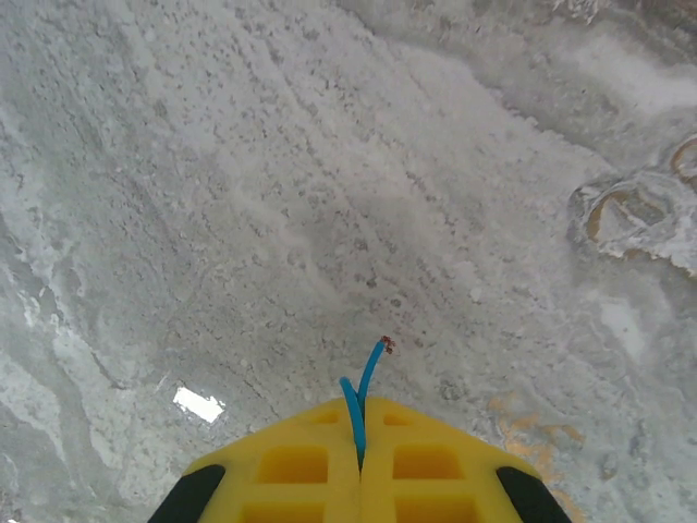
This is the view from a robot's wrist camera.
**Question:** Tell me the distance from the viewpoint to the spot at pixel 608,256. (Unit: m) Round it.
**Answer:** 0.11 meters

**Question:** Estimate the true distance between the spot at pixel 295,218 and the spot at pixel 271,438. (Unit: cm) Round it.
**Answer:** 6 centimeters

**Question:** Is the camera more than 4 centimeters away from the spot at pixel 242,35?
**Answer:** yes

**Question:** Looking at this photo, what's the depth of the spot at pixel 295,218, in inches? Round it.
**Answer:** 4 inches

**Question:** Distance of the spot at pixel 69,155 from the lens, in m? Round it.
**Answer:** 0.11 meters

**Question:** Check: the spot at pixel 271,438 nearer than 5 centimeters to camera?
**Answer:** no

